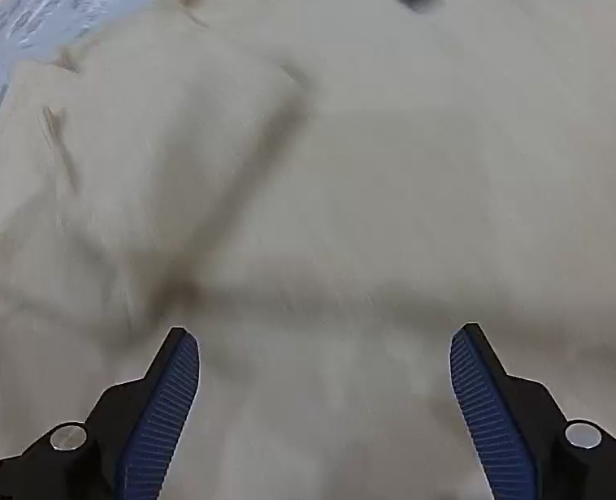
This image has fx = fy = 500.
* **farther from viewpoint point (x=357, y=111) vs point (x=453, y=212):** point (x=357, y=111)
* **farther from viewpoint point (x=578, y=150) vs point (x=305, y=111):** point (x=305, y=111)
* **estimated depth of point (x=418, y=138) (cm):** 23.4
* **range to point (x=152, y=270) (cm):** 24.8
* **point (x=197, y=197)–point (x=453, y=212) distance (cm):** 12.9
